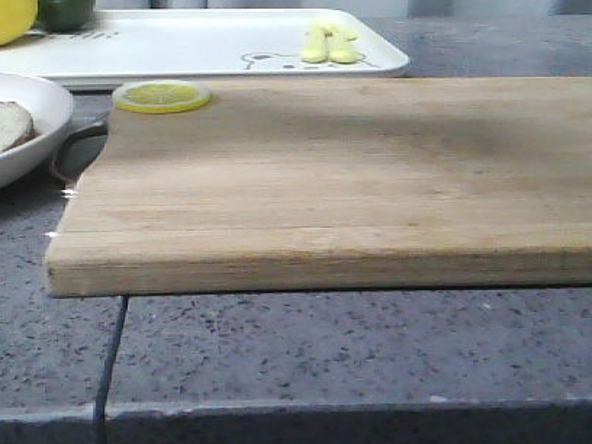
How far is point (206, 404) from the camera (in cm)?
20.6
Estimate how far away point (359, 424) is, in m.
0.209
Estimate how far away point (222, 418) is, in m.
0.206
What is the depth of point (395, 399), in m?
0.208
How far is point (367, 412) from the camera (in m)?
0.208
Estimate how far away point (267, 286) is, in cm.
25.8
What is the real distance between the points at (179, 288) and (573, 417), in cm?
13.4
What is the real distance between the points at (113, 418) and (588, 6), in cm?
87.3
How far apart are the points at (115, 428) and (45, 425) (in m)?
0.020
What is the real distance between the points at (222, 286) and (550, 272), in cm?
12.0
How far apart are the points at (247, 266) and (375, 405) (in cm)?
7.1
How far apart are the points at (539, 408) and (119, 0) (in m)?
0.671
